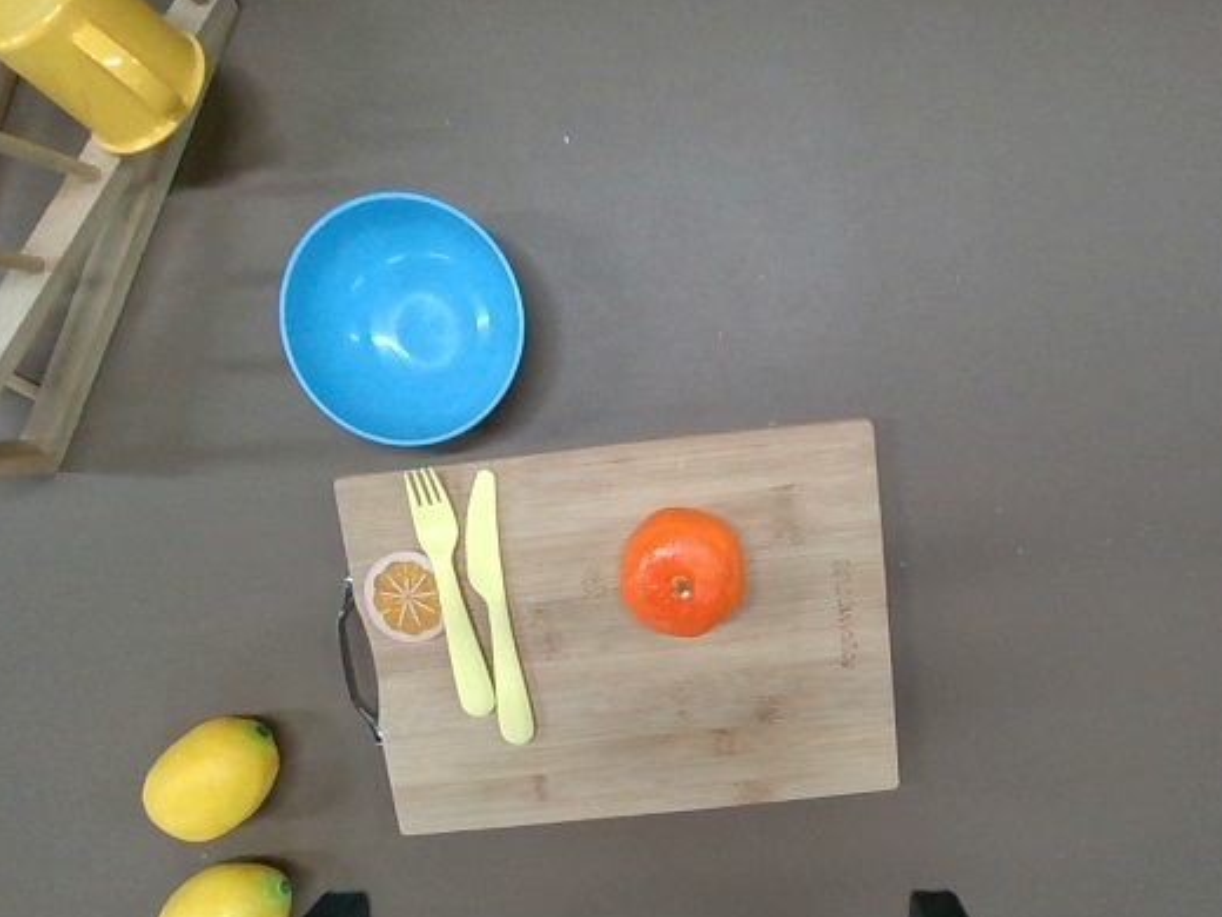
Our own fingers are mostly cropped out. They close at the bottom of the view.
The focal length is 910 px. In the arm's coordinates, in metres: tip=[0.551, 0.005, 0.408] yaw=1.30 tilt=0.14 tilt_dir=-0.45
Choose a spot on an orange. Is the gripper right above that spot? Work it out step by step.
Orange: pixel (685, 558)
Where the gripper would land: (697, 540)
Error right in the picture ≈ -0.008 m
Error up in the picture ≈ -0.009 m
Picture right, in the arm's axes = (cos(yaw), sin(yaw)) = (cos(1.30), sin(1.30)) = (0.267, 0.964)
Picture up, in the arm's axes = (-sin(yaw), cos(yaw)) = (-0.964, 0.267)
Move = error right × picture right + error up × picture up = -0.008 × (0.267, 0.964) + (-0.009) × (-0.964, 0.267) = (0.007, -0.010) m
New position = tip + move = (0.551, 0.005) + (0.007, -0.010) = (0.558, -0.005) m
Distance to move = √(0.007² + (-0.010)²) = 0.012 m
Lined up (within 0.02 m)? 0.012 < 0.02, so yes
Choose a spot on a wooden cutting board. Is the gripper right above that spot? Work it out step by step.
Wooden cutting board: pixel (769, 708)
Where the gripper would land: (697, 540)
Error right in the picture ≈ 0.041 m
Error up in the picture ≈ -0.118 m
Picture right, in the arm's axes = (cos(yaw), sin(yaw)) = (cos(1.30), sin(1.30)) = (0.267, 0.964)
Picture up, in the arm's axes = (-sin(yaw), cos(yaw)) = (-0.964, 0.267)
Move = error right × picture right + error up × picture up = 0.041 × (0.267, 0.964) + (-0.118) × (-0.964, 0.267) = (0.125, 0.008) m
New position = tip + move = (0.551, 0.005) + (0.125, 0.008) = (0.676, 0.013) m
Distance to move = √(0.125² + 0.008²) = 0.125 m
Lined up (within 0.02 m)? 0.125 ≥ 0.02, so no
